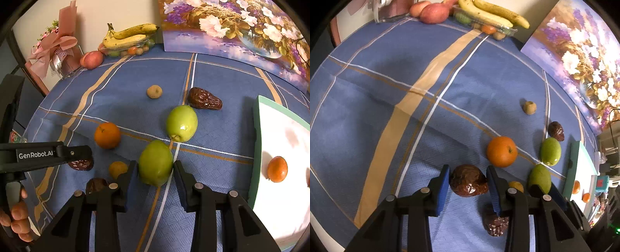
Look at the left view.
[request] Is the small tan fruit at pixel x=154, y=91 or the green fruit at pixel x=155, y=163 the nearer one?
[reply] The green fruit, I think.
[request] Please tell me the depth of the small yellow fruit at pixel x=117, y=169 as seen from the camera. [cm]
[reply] The small yellow fruit at pixel x=117, y=169 sits about 12.9 cm away.
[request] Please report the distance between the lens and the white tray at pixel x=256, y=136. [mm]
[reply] 119 mm.
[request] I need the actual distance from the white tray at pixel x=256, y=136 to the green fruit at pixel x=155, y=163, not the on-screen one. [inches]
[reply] About 5.6 in.
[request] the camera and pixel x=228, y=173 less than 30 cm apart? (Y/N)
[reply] Y
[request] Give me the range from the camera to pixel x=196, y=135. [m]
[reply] Maybe 0.153 m.
